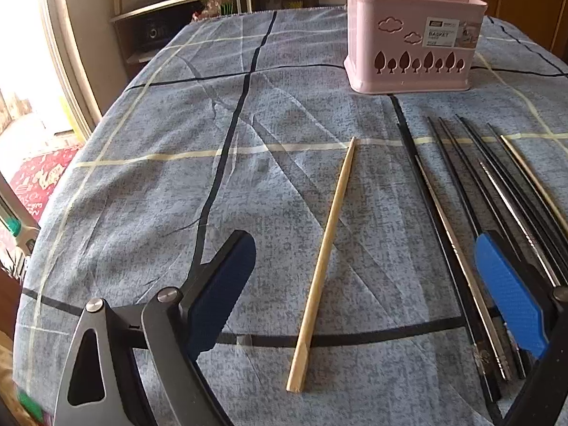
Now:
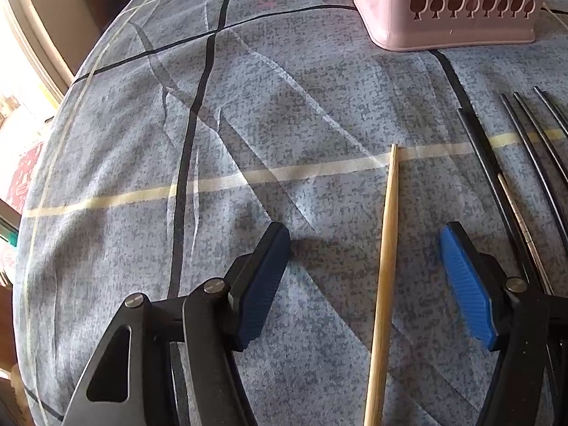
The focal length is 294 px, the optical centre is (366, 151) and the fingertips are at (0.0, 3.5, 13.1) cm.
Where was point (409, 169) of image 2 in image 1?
[360, 148]
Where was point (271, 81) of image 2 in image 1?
[286, 103]
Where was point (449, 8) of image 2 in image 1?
[400, 66]
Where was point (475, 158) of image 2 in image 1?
[402, 148]
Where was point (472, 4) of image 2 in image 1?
[416, 64]
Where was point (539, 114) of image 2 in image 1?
[454, 129]
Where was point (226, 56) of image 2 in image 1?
[257, 88]
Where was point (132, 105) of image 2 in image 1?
[188, 108]
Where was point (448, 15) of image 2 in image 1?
[399, 71]
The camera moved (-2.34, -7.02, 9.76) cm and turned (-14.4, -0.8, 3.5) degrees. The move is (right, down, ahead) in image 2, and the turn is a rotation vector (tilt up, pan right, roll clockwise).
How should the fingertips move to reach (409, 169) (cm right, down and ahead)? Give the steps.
Same point in image 1: (360, 148)
Lens distortion: small
Without the rotation = (360, 148) rotated by (14.4, 0.8, -3.5) degrees = (361, 73)
Shift in y = 73 - 169 = -96 px
Pixels from centre = 73 - 151 = -78 px
Depth = (focal length × move down - pixels from centre × move ahead) / shift = (294 × (-7.02) - (-78) × 9.76) / (-96) = (-2063.88 - (-761.28)) / (-96) = -1302.6 / (-96) = 13.6 cm
Right of the camera = (x - centre x) × depth / focal length = (409 - 366) × 13.6 / 294 = 2.0 cm
Down from the camera = (y - centre y) × depth / focal length = (169 - 151) × 13.6 / 294 = 0.8 cm
From the fingertips = (right, down, depth) - fingertips = (2.0, 0.8, 13.6) - (0.0, 3.5, 13.1) = (2.0, -2.7, 0.5) cm
Would closing now pinch that exact spot? no
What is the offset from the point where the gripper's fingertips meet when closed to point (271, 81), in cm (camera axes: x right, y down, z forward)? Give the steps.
Same point in image 1: (286, 103)
Lens distortion: small
Without the rotation = (286, 103) rotated by (14.4, 0.8, -3.5) degrees = (279, 28)
Shift in y = 28 - 81 = -53 px
Pixels from centre = 28 - 151 = -123 px
Depth = (focal length × move down - pixels from centre × move ahead) / shift = (294 × (-7.02) - (-123) × 9.76) / (-53) = (-2063.88 - (-1200.48)) / (-53) = -863.4 / (-53) = 16.3 cm
Right of the camera ≈ -5.5 cm
Down from the camera ≈ -4.1 cm
From the fingertips = (right, down, depth) - fingertips = (-5.5, -4.1, 16.3) - (0.0, 3.5, 13.1) = (-5.5, -7.6, 3.2) cm
Would closing now pinch that exact spot? no
